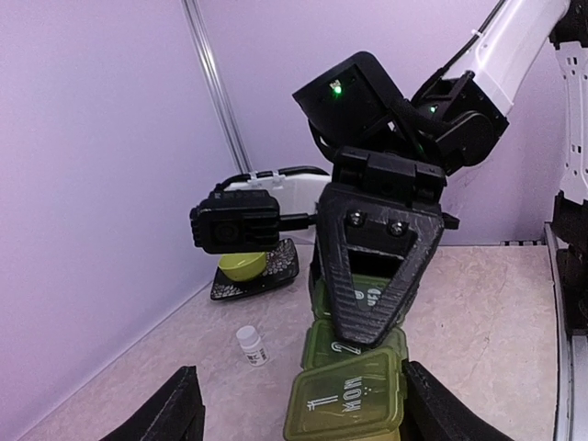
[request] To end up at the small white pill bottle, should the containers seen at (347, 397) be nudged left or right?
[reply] left
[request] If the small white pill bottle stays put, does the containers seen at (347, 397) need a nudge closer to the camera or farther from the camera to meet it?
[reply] farther
